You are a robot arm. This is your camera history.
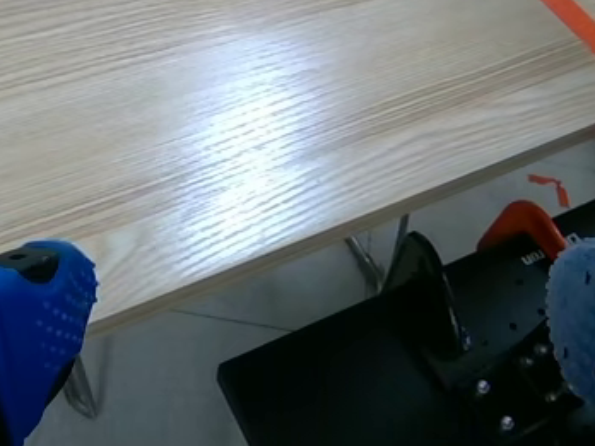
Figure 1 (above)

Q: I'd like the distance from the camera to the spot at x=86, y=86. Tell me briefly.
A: Somewhere near 322 mm.
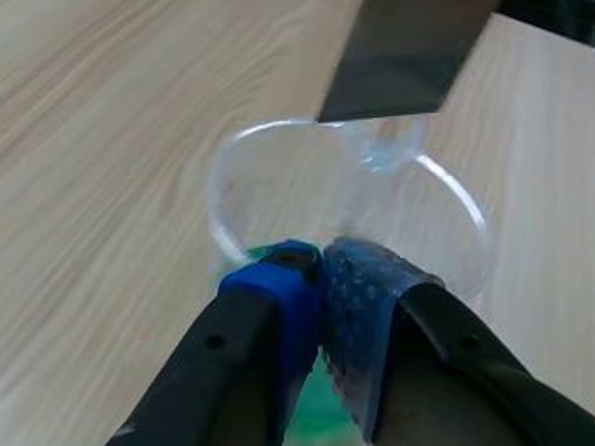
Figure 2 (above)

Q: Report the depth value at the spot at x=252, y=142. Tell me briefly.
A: Maybe 245 mm.
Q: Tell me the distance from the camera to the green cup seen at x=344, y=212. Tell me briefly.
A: Roughly 271 mm from the viewpoint.
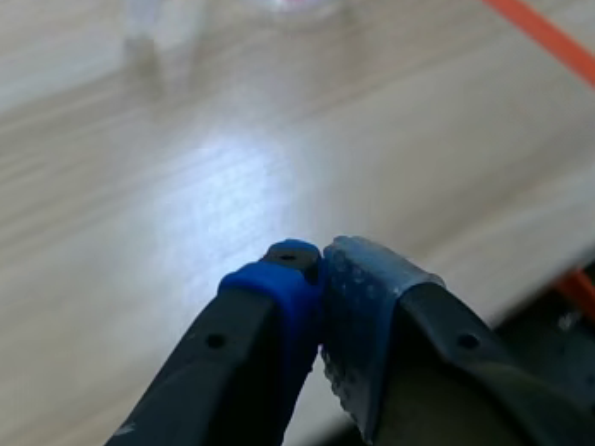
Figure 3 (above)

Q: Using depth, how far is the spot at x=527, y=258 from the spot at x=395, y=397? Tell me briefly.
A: They're about 206 mm apart.
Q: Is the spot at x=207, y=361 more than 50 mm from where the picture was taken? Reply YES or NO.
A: YES
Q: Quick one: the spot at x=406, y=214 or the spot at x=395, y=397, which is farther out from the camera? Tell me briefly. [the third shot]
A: The spot at x=406, y=214 is deeper.
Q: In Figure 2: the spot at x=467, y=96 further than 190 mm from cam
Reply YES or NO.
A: YES
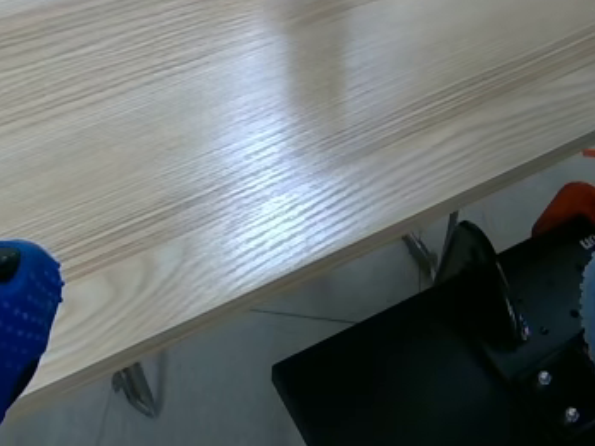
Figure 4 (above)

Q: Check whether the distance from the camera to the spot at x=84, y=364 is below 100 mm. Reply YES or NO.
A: NO
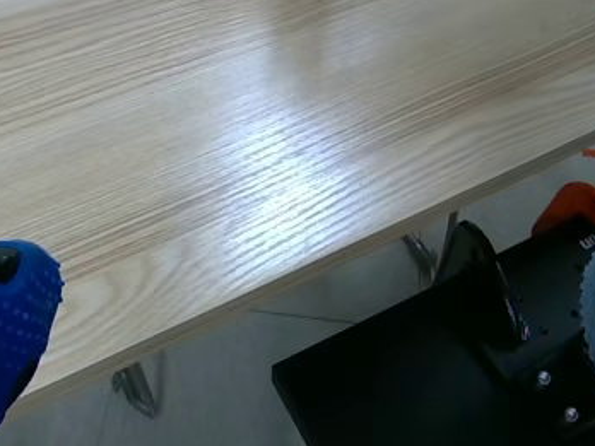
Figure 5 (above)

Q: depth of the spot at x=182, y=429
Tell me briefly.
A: Close to 942 mm.
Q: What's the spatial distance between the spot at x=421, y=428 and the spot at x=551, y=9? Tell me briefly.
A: Roughly 289 mm.
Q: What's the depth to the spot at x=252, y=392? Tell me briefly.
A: The depth is 976 mm.
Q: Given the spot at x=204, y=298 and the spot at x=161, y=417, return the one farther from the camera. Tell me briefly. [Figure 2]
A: The spot at x=204, y=298 is farther.
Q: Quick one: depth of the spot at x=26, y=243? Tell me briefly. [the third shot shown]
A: Estimated at 271 mm.
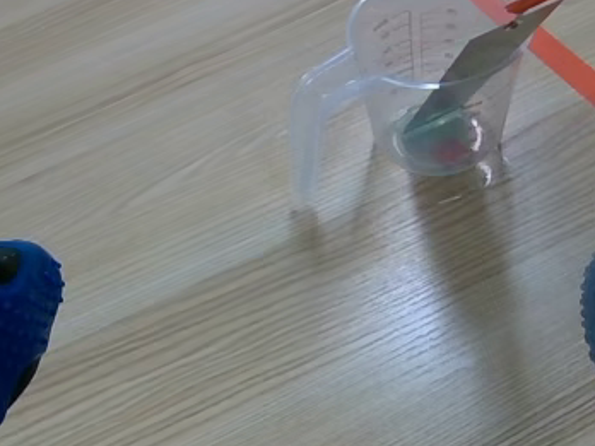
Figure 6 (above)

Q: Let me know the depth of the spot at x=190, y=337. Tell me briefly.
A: Looks like 360 mm.
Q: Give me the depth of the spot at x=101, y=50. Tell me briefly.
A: 521 mm or so.
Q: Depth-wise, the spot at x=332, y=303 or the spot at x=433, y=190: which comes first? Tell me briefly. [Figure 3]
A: The spot at x=332, y=303 is the nearer one.
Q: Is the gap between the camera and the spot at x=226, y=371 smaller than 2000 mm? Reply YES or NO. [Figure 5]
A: YES
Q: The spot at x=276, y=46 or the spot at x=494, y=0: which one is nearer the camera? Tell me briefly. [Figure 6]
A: I'd say the spot at x=494, y=0.
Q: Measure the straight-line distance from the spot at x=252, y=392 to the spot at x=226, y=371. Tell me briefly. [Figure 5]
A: Close to 50 mm.
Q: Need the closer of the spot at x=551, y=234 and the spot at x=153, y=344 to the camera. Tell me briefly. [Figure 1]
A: The spot at x=551, y=234, it seems.
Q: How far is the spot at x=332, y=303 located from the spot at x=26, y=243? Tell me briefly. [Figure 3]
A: They're about 190 mm apart.
